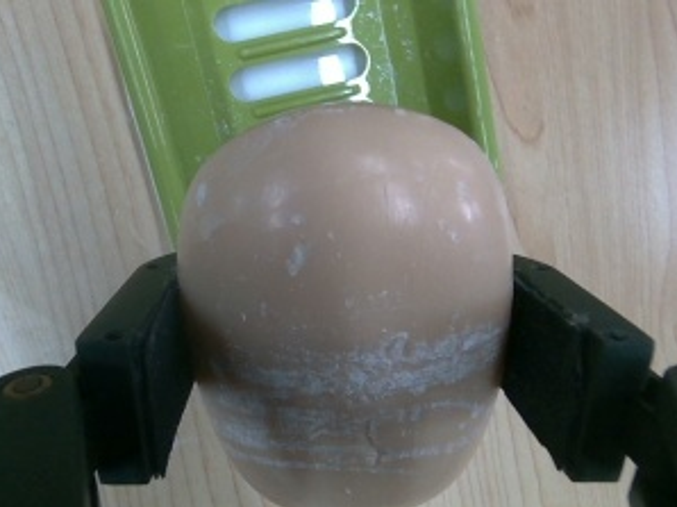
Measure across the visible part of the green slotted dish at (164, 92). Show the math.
True size ~ 9.2 cm
Opposite edges: (134, 122), (482, 44)
Apparent size = sqrt((482 - 134)**2 + (122 - 44)**2) = 357 px
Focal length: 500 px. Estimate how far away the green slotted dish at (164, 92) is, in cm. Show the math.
Depth = focal length * true size / apparent size = 500 * 9.2 / 357 = 12.9 cm
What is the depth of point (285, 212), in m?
0.064
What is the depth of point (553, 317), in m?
0.073
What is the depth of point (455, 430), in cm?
7.6
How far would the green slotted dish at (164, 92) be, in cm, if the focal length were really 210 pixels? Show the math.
Depth = focal length * true size / apparent size = 210 * 9.2 / 357 = 5.4 cm
